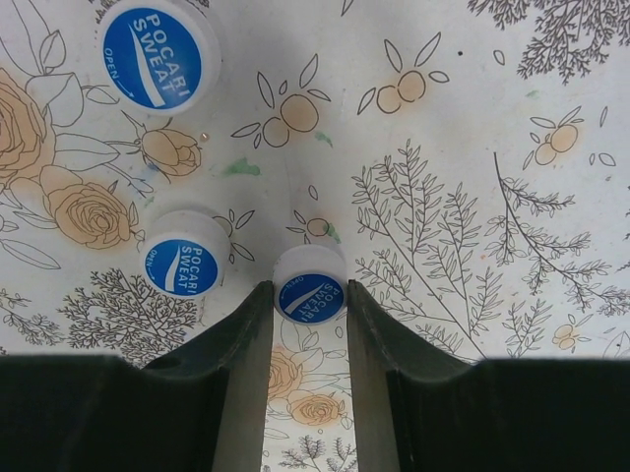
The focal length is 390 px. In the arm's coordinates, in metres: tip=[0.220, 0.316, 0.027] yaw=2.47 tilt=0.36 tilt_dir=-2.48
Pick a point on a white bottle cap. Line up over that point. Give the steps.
White bottle cap: at (160, 51)
Going straight down, the gripper lands at: (311, 289)
Error right in the picture ~ -0.039 m
Error up in the picture ~ 0.084 m
Picture right, in the arm's axes = (cos(yaw), sin(yaw)) = (cos(2.47), sin(2.47)) = (-0.783, 0.622)
Picture up, in the arm's axes = (-sin(yaw), cos(yaw)) = (-0.622, -0.783)
Move = error right * picture right + error up * picture up = -0.039 * (-0.783, 0.622) + 0.084 * (-0.622, -0.783) = (-0.022, -0.090) m
New position = tip + move = (0.220, 0.316) + (-0.022, -0.090) = (0.198, 0.226) m
Length of the move = sqrt((-0.022)**2 + (-0.090)**2) = 0.093 m
Lined up before moving (within 0.02 m)? 0.093 >= 0.02, so no
